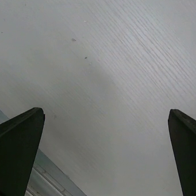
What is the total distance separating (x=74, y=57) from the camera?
0.299 m

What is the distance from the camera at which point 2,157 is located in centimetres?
10.2

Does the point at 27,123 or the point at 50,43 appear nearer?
the point at 27,123

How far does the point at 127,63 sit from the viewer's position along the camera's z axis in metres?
0.303

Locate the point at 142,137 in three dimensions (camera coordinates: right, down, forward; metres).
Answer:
(0.063, 0.055, 0.316)

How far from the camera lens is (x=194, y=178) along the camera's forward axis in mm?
99

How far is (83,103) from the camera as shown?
30.7 centimetres

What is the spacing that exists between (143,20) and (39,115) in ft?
0.695

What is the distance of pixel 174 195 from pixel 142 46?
222 millimetres

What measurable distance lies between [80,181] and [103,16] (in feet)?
0.744

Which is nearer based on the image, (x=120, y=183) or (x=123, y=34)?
(x=123, y=34)

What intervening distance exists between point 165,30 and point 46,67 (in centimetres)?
16.8

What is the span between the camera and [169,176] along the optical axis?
0.325 m

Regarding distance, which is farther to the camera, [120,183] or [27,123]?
[120,183]

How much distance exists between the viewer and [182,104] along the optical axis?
1.027 feet

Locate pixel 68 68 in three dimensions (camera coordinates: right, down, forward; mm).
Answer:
(-38, -40, 300)

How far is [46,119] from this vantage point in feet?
1.008
